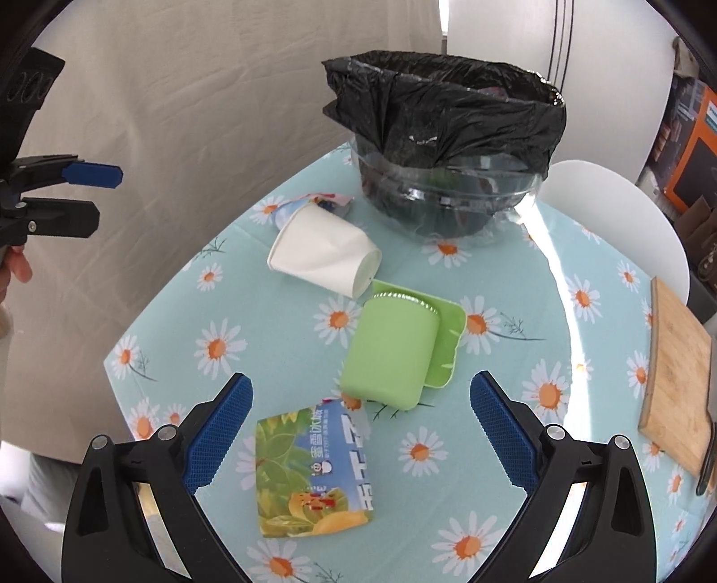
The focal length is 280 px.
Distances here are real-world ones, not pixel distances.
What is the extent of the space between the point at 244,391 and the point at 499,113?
0.223 metres

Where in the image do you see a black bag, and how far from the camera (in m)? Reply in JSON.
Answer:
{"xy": [448, 112], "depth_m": 0.153}

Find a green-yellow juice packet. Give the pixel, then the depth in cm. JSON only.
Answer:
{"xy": [312, 471], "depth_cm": 16.4}

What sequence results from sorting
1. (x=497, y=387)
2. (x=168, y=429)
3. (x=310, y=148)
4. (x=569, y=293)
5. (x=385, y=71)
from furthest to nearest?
(x=310, y=148), (x=569, y=293), (x=385, y=71), (x=497, y=387), (x=168, y=429)

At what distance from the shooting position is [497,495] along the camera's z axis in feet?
0.535

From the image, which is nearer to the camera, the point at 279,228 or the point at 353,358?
the point at 353,358

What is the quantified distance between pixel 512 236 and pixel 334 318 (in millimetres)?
243

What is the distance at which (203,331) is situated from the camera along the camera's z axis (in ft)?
0.888

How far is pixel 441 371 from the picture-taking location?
20.7 centimetres

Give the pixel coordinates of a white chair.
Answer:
(614, 215)

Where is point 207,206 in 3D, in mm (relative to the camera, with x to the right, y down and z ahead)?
(-324, -199, 509)

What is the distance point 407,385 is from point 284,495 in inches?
4.82

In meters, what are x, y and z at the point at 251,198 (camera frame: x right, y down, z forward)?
(-0.254, -0.239, 0.600)

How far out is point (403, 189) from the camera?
0.774ft

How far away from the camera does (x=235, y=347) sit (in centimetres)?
25.8

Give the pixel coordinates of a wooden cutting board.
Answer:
[677, 381]

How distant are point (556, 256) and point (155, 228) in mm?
675

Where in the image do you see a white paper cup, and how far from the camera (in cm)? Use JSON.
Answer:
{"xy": [325, 251], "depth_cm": 25.0}

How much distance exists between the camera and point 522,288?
0.264 meters

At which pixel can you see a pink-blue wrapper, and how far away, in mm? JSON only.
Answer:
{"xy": [320, 199], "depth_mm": 289}

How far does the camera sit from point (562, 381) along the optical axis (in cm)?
20.5

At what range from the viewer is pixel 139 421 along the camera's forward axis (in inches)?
8.49

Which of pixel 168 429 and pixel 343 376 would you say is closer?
pixel 168 429
